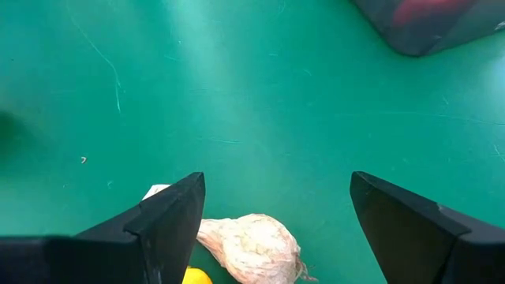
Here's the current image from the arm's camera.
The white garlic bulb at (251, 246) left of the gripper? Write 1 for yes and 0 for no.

1

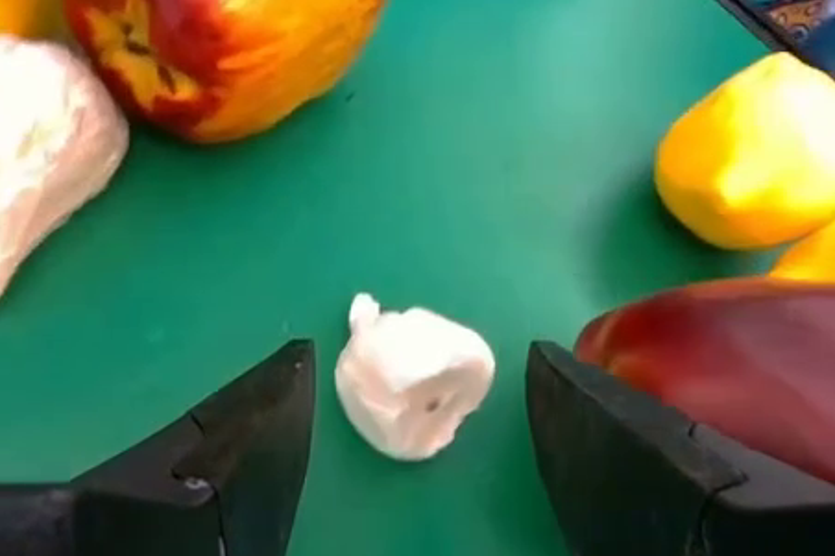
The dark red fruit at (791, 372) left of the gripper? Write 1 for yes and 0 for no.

0

